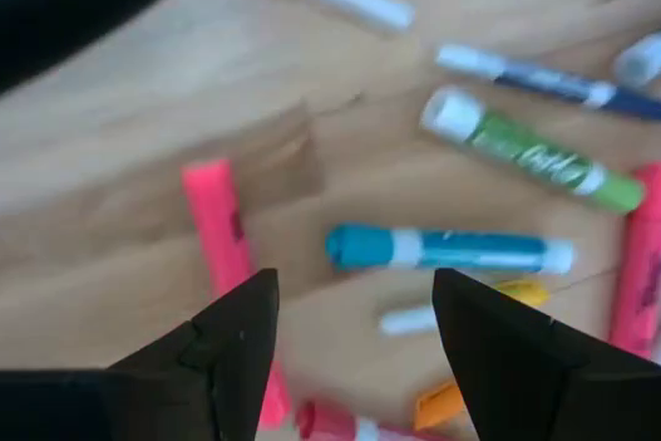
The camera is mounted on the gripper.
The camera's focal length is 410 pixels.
**After releasing the pink marker @ 221,241, which way in the camera image should the wrist move to get to the blue marker @ 445,251, left or right?**
right

**Poking the pink marker @ 221,241 so it drifts toward the blue marker @ 445,251: left or right side, as the camera sees it?**
left

